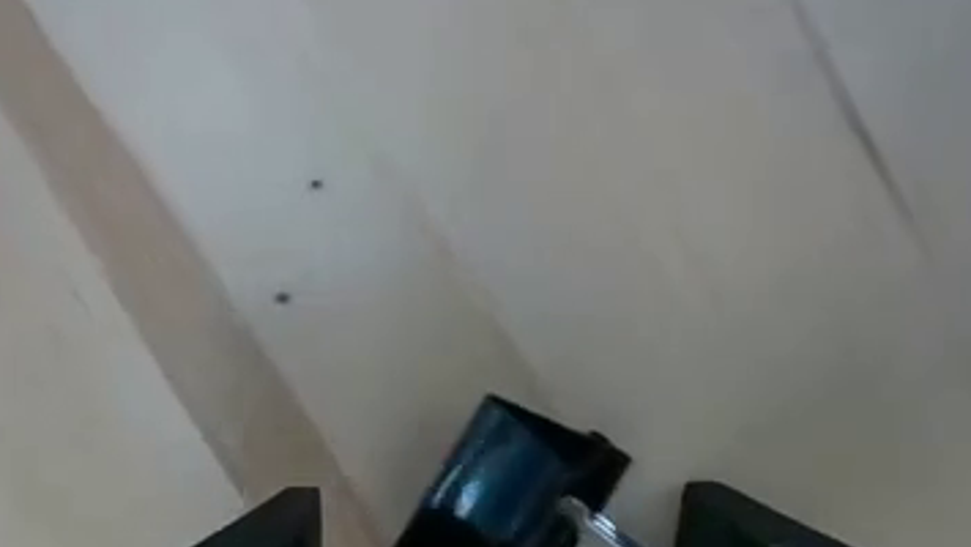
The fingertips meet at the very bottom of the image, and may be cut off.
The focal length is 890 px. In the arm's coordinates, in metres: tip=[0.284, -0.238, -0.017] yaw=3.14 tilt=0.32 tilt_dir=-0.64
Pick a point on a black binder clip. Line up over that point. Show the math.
Black binder clip: pixel (488, 545)
Where the gripper would land: (506, 529)
Error right in the picture ≈ 0.001 m
Error up in the picture ≈ 0.004 m
Picture right, in the arm's axes = (cos(yaw), sin(yaw)) = (cos(3.14), sin(3.14)) = (-1.000, 0.002)
Picture up, in the arm's axes = (-sin(yaw), cos(yaw)) = (-0.002, -1.000)
Move = error right × picture right + error up × picture up = 0.001 × (-1.000, 0.002) + 0.004 × (-0.002, -1.000) = (-0.001, -0.004) m
Goal = tip + move = (0.284, -0.238) + (-0.001, -0.004) = (0.283, -0.242) m
Distance to move = √((-0.001)² + (-0.004)²) = 0.004 m
Already lined up (within 0.02 m)? 0.004 < 0.02, so yes
